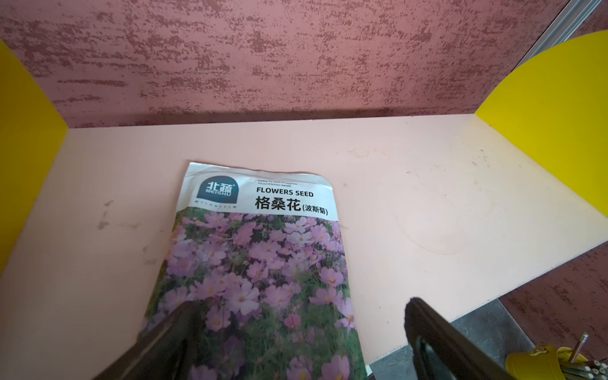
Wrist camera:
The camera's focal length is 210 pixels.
**How far to the left or right of where the gripper is pointing is the seed bag near column 254, row 257?
[1] 2.8 centimetres right
[2] 2.8 centimetres left**
[2]

**Along the approach vector, what's the offset from the TCP to the seed bag near column 254, row 257?
[1] 3.3 centimetres
[2] 8.3 centimetres
[3] 5.2 centimetres**
[1]

